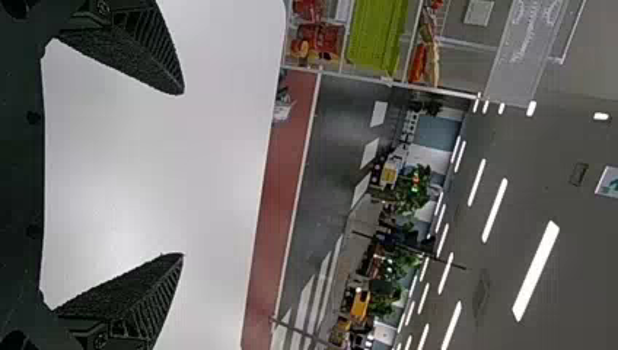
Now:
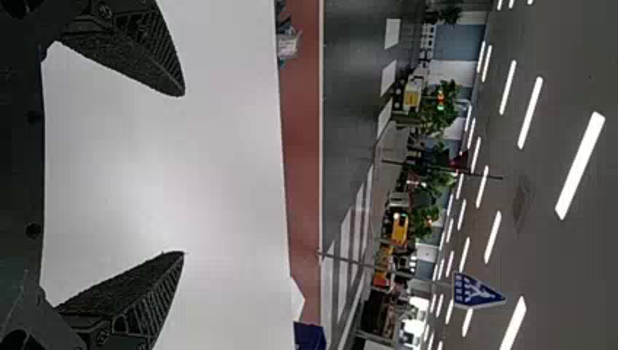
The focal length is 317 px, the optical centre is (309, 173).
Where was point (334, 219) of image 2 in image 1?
[295, 284]
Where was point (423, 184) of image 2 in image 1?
[389, 260]
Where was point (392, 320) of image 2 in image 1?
out of view
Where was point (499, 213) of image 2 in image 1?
[459, 303]
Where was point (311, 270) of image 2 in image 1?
[262, 337]
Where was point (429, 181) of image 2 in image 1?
[395, 258]
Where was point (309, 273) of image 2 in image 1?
[260, 340]
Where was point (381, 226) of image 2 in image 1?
[341, 299]
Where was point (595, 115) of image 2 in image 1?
[551, 225]
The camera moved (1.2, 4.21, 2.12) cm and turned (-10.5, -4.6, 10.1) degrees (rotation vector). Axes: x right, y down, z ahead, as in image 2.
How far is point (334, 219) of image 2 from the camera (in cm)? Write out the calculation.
In image 1: (295, 284)
Lens distortion: small
With the camera's turn undone = (295, 284) rotated by (10.5, 4.6, -10.1) degrees = (334, 221)
Parallax in y = 221 - 219 = 2 px, too small to triangulate
Depth ~ 443.5 cm
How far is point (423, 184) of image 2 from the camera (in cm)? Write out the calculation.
In image 1: (389, 260)
Lens distortion: small
With the camera's turn undone = (389, 260) rotated by (10.5, 4.6, -10.1) degrees = (423, 184)
Parallax in x = 423 - 423 = 0 px, too small to triangulate
Depth ~ 1128.6 cm
